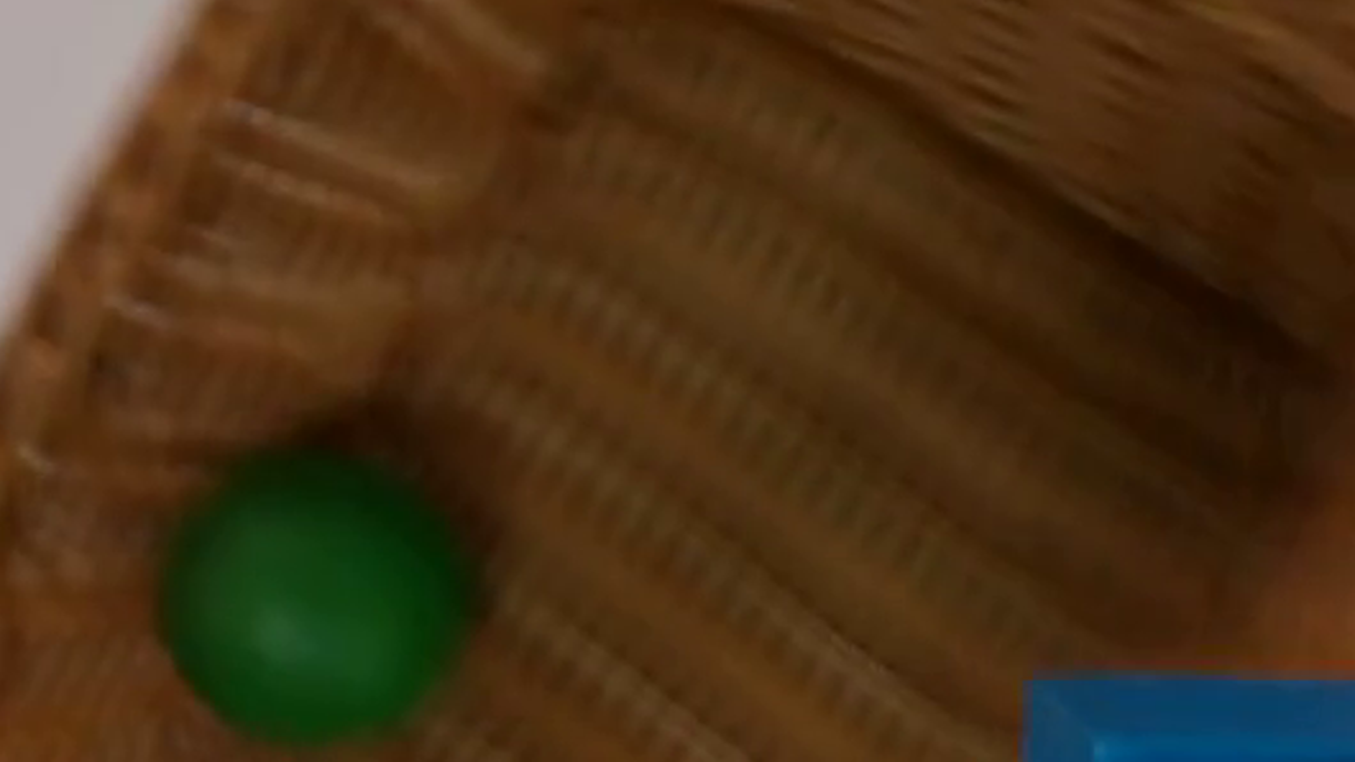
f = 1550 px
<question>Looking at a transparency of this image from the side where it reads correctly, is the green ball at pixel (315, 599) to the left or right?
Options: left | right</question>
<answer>left</answer>
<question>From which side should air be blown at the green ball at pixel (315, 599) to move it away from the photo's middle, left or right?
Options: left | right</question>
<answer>right</answer>
